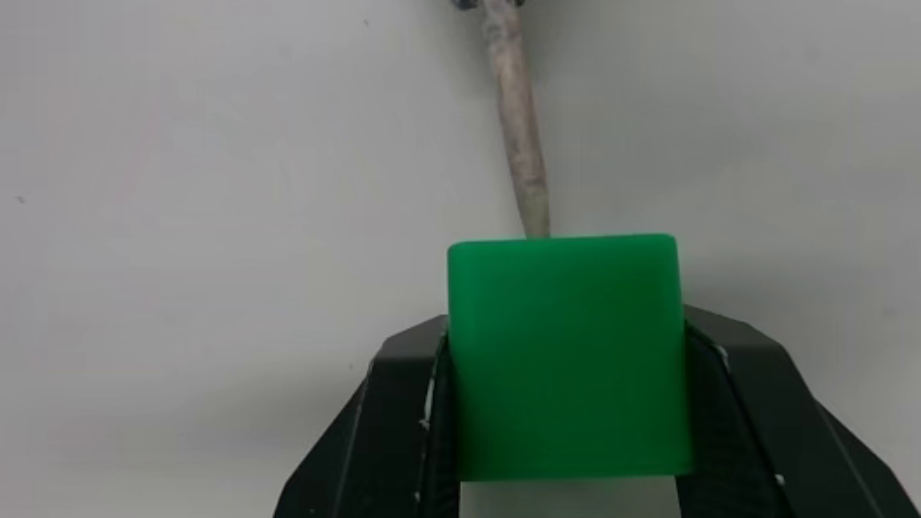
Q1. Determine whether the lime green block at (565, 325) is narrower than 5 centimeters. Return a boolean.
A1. true

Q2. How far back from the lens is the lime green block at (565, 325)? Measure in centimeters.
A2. 8 centimeters

